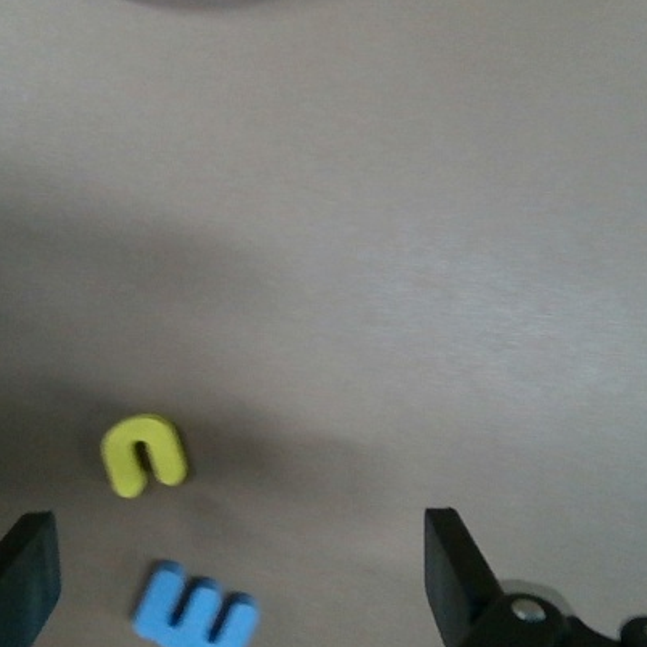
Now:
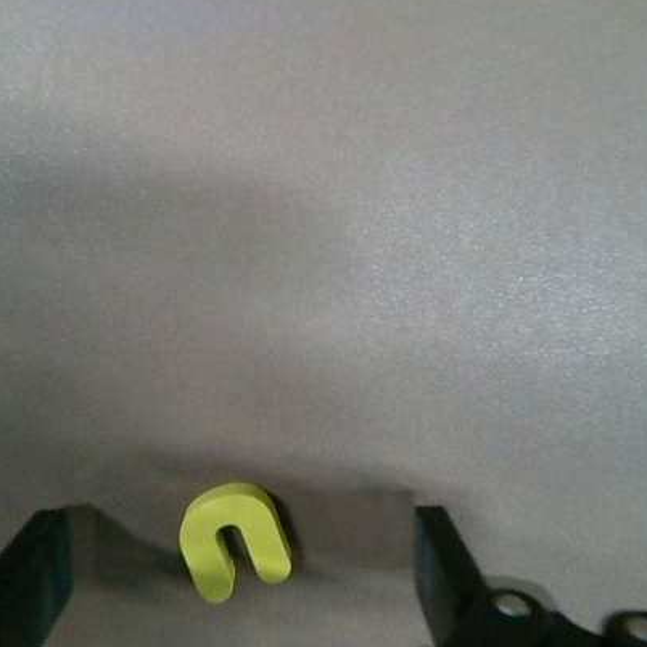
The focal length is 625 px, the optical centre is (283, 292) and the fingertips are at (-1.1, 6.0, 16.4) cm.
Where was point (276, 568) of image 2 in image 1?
[174, 474]
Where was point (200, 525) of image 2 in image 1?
[117, 439]
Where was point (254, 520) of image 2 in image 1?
[159, 438]
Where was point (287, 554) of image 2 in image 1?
[181, 462]
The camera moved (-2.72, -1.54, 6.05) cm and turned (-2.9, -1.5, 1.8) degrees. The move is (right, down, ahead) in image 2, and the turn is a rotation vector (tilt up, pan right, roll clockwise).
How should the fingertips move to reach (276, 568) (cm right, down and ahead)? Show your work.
Match in image 1: (174, 474)
Lens distortion: small
Without the rotation = (174, 474) rotated by (2.9, 1.5, -1.8) degrees = (197, 442)
Shift in y = 442 - 568 = -126 px
Pixels from centre = 442 - 292 = 150 px
Depth = (focal length · move down - pixels from centre · move ahead) / shift = (625 · (-1.54) - 150 · 6.05) / (-126) = (-962.5 - 907.5) / (-126) = -1870 / (-126) = 14.8 cm
Right of the camera = (x - centre x) · depth / focal length = (276 - 283) · 14.8 / 625 = -0.2 cm
Down from the camera = (y - centre y) · depth / focal length = (568 - 292) · 14.8 / 625 = 6.5 cm
From the fingertips = (right, down, depth) - fingertips = (-0.2, 6.5, 14.8) - (-1.1, 6.0, 16.4) = (0.9, 0.5, -1.6) cm
Between the fingers? yes
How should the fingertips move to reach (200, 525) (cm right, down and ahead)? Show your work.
Match in image 1: (117, 439)
Lens distortion: small
Without the rotation = (117, 439) rotated by (2.9, 1.5, -1.8) degrees = (140, 410)
Shift in y = 410 - 525 = -115 px
Pixels from centre = 410 - 292 = 118 px
Depth = (focal length · move down - pixels from centre · move ahead) / shift = (625 · (-1.54) - 118 · 6.05) / (-115) = (-962.5 - 713.9) / (-115) = -1676.4 / (-115) = 14.6 cm
Right of the camera = (x - centre x) · depth / focal length = (200 - 283) · 14.6 / 625 = -1.9 cm
Down from the camera = (y - centre y) · depth / focal length = (525 - 292) · 14.6 / 625 = 5.4 cm
From the fingertips = (right, down, depth) - fingertips = (-1.9, 5.4, 14.6) - (-1.1, 6.0, 16.4) = (-0.8, -0.6, -1.8) cm
Between the fingers? yes
